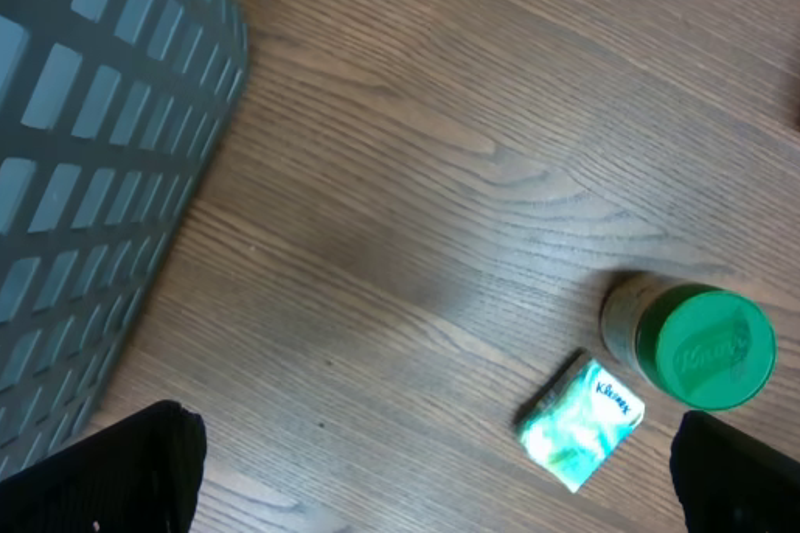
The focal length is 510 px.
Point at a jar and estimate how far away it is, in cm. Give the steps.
Pixel: (687, 331)
Edges: (662, 389), (714, 287)
Span in pixels = √((714 - 662)² + (389 - 287)²) = 114 px
Real span ≈ 6.1 cm
Distance = focal length × real span / span in pixels = 510 × 6.1 / 114 = 27.3 cm
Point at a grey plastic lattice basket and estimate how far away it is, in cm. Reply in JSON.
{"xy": [90, 61], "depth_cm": 16.1}
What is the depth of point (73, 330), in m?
0.236
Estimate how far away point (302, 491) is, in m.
0.353
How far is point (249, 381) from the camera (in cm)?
34.7
